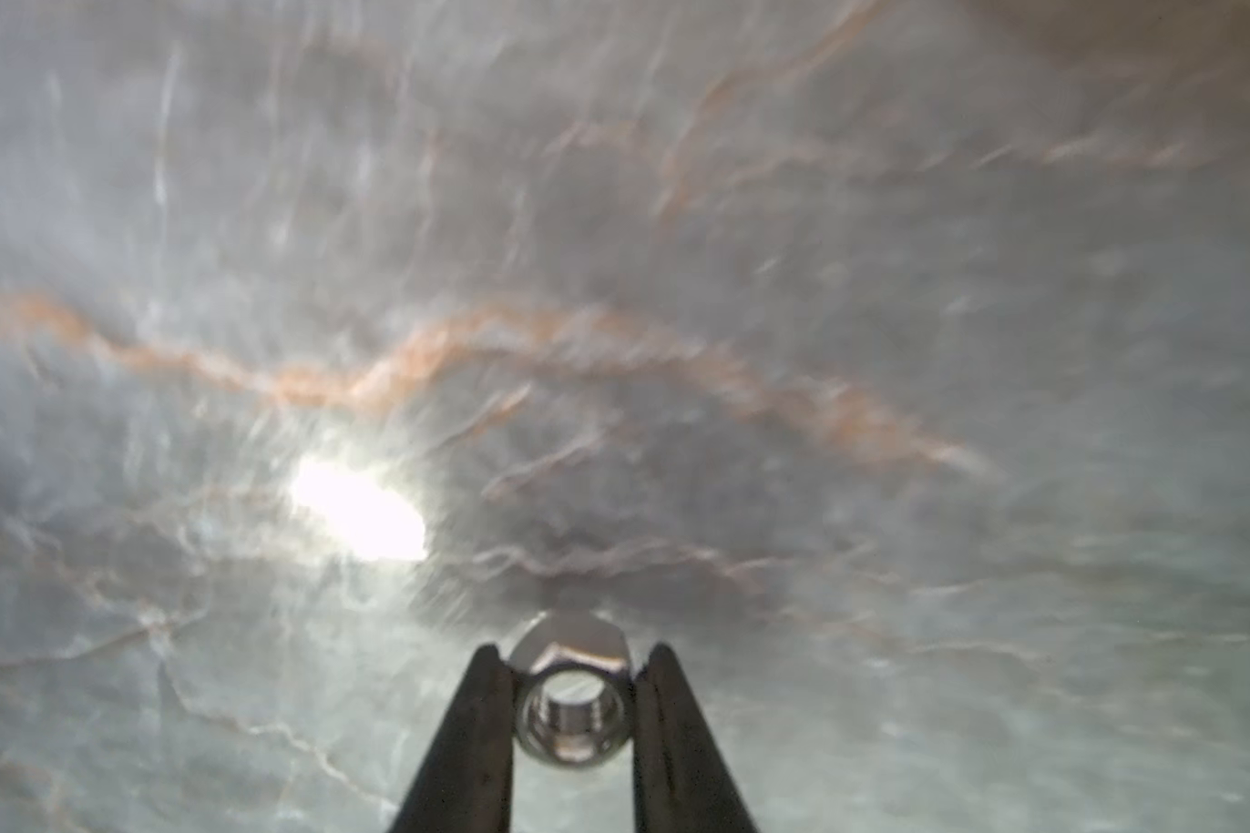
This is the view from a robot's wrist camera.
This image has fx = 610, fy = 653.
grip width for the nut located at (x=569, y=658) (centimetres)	1.7
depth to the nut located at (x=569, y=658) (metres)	0.088
